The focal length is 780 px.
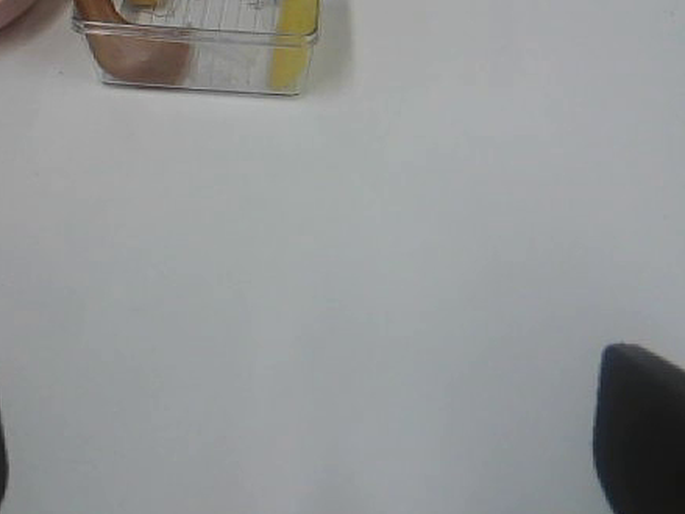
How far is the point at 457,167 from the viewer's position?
0.426m

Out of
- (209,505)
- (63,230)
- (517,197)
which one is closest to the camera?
(209,505)

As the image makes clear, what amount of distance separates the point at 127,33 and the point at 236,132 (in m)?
0.078

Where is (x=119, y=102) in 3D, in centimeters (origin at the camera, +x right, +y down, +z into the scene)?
(-12.7, -8.8, 43.3)

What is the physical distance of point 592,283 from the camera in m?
0.394

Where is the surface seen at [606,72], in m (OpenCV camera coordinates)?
(0.157, -0.111, 0.476)

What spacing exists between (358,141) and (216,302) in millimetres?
126

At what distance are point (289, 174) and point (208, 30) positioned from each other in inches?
3.39

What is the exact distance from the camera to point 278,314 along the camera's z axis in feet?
1.212

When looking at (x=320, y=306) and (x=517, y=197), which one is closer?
(x=320, y=306)

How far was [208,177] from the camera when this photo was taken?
1.343ft

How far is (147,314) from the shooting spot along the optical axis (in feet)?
1.191

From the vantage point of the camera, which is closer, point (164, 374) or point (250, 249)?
point (164, 374)

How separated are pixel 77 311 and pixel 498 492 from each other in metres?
0.202

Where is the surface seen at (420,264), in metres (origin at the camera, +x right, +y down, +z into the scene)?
(0.038, 0.004, 0.391)

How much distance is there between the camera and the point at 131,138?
16.50 inches

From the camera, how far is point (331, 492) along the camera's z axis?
329 mm

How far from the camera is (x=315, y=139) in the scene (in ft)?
1.408

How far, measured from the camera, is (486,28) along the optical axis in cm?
48.9

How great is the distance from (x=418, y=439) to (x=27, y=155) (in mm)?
249

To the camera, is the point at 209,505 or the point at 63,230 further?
the point at 63,230

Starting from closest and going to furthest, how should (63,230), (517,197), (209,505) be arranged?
(209,505) → (63,230) → (517,197)

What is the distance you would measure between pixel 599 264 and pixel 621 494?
0.971ft
